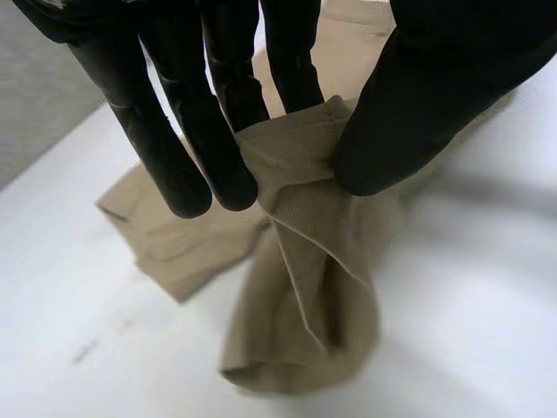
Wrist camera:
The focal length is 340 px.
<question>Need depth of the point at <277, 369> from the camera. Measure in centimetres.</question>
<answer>24</answer>
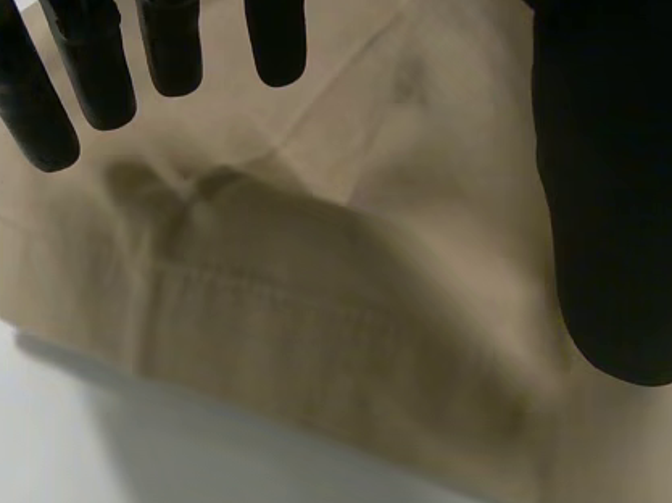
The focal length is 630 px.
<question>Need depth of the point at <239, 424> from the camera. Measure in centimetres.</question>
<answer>17</answer>
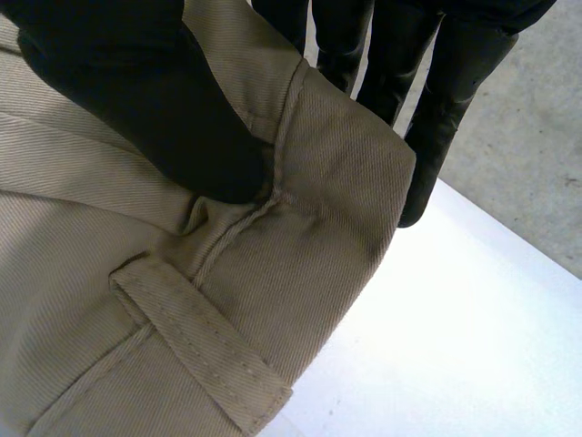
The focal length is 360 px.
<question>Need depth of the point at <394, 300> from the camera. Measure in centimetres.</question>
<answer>24</answer>
